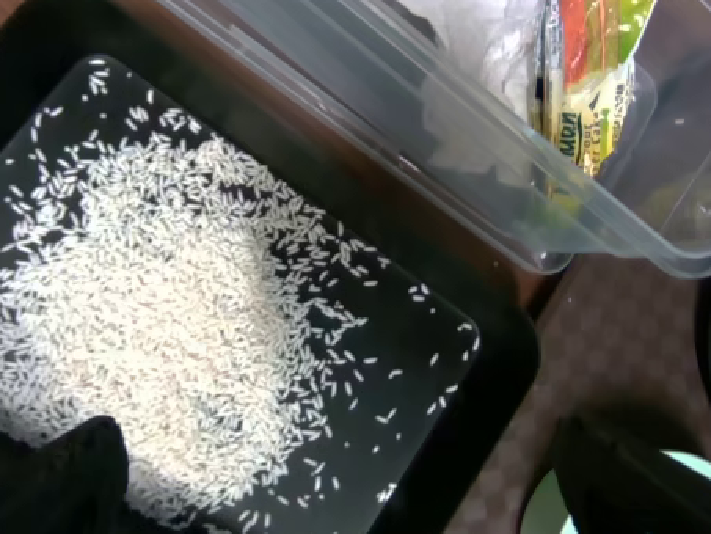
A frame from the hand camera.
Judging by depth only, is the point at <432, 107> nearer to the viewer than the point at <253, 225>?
Yep
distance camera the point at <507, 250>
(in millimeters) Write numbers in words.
Two hundred seventy-six millimetres
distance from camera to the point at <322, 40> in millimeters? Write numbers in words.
Two hundred eleven millimetres
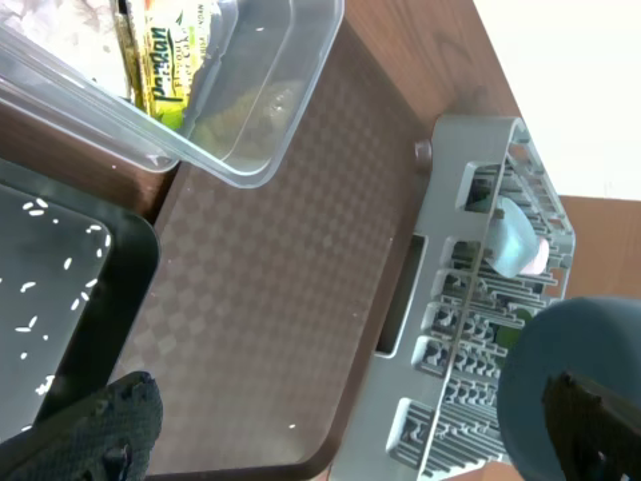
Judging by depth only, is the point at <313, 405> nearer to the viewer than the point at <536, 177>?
Yep
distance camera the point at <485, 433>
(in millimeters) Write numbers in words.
Seven hundred thirty-three millimetres
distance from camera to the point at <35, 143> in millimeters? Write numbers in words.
Two hundred thirty-eight millimetres
